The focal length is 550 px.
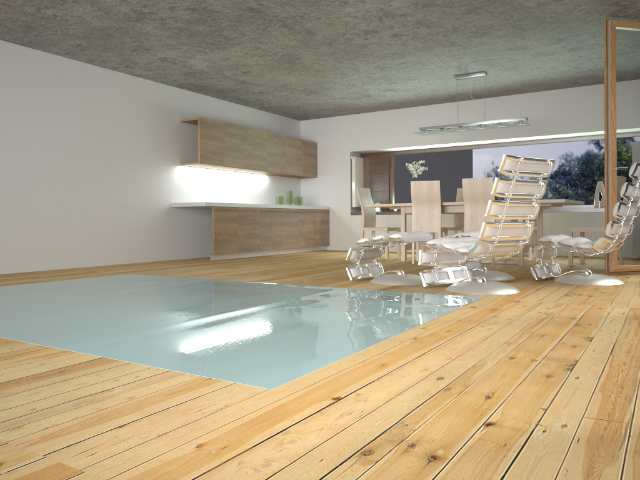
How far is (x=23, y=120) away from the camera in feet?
19.7

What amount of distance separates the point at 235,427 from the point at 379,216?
8387mm

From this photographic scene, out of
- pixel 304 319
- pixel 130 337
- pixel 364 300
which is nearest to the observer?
pixel 130 337

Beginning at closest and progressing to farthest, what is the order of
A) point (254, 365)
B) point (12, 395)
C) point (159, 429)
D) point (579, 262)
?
point (159, 429) < point (12, 395) < point (254, 365) < point (579, 262)

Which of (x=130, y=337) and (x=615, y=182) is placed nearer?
(x=130, y=337)

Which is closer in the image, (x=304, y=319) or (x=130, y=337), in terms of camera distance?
(x=130, y=337)

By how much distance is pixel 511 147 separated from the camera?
892 centimetres

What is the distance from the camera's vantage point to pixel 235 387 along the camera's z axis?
1772 mm

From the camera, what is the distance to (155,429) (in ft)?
4.65

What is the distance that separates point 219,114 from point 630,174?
605 centimetres

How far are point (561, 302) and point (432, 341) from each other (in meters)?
1.52

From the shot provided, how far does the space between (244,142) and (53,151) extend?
117 inches

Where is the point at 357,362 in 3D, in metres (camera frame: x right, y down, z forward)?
(0.14, 0.52, 2.08)

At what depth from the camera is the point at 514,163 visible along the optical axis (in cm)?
372

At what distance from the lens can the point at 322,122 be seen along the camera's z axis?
405 inches

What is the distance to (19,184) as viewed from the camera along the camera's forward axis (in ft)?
19.5

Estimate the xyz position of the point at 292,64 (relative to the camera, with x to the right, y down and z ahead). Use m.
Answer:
(-0.34, -1.94, 6.75)

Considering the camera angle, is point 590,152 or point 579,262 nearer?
point 579,262

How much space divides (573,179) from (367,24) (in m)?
4.73

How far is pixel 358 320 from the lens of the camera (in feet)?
9.69

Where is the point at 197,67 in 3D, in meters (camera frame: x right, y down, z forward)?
(-1.53, -1.93, 6.88)

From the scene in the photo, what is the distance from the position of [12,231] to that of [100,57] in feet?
7.24

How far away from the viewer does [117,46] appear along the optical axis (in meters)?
6.04
